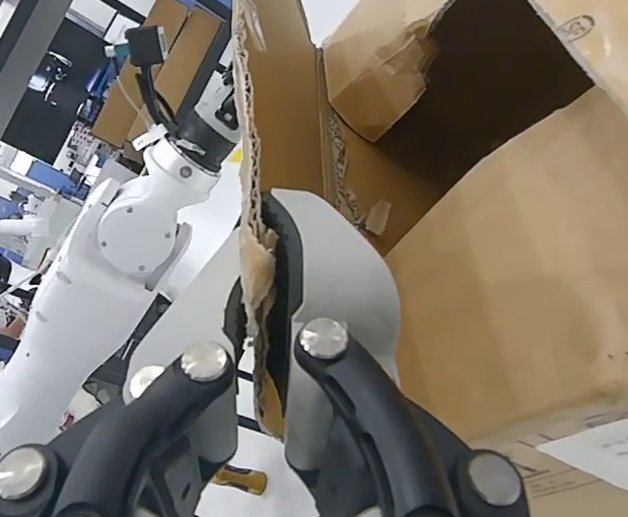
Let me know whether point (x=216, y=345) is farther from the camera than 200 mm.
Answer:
No.
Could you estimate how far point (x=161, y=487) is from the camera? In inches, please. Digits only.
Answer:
3.0
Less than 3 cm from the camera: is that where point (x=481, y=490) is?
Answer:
No.
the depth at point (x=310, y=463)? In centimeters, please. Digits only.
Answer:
9.7
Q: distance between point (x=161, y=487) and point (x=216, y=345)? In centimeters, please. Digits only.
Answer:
2.3
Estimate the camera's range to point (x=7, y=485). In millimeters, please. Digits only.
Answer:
67
